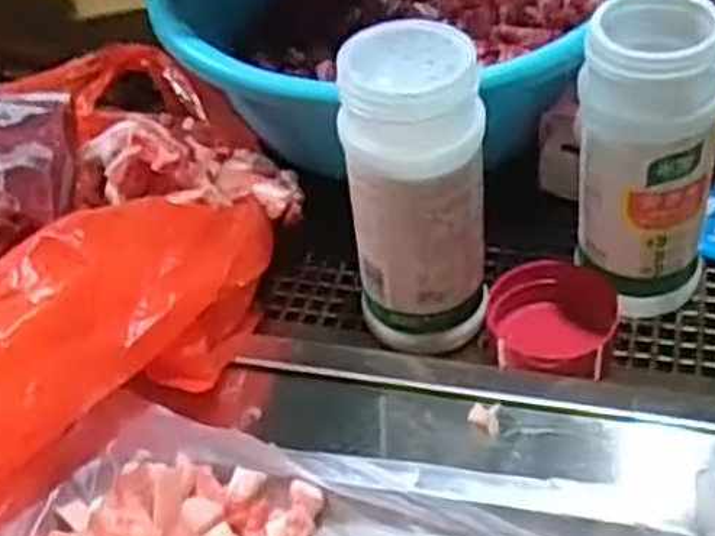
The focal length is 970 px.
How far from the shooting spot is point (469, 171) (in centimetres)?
43.2

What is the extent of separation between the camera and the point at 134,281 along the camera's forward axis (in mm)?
439

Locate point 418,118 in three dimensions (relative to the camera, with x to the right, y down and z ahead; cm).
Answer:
(2.5, -6.3, 40.4)

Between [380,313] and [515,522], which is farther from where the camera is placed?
[380,313]

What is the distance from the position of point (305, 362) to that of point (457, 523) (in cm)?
12.3

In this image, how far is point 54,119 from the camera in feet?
1.791

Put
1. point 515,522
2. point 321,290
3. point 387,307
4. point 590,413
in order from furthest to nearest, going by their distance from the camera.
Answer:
point 321,290
point 387,307
point 590,413
point 515,522

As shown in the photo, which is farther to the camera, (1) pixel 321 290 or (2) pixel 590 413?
(1) pixel 321 290

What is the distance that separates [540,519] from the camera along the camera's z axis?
39.2 cm

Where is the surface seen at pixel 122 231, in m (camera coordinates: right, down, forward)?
(-0.106, -0.017, 0.446)

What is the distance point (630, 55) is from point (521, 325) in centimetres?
15.5

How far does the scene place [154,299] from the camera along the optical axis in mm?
444

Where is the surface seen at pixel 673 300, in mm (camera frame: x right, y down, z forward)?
(168, 17, 507)

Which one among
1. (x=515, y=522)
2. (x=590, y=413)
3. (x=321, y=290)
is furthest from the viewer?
(x=321, y=290)

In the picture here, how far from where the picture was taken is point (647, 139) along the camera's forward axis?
1.372ft

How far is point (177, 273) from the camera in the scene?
454mm

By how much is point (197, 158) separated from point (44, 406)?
16.9 cm

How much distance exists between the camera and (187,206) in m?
0.473

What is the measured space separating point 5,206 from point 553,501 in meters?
0.292

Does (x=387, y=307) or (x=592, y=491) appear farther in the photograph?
(x=387, y=307)

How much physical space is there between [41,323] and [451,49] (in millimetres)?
205

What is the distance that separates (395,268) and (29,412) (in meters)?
0.171

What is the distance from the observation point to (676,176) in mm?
432
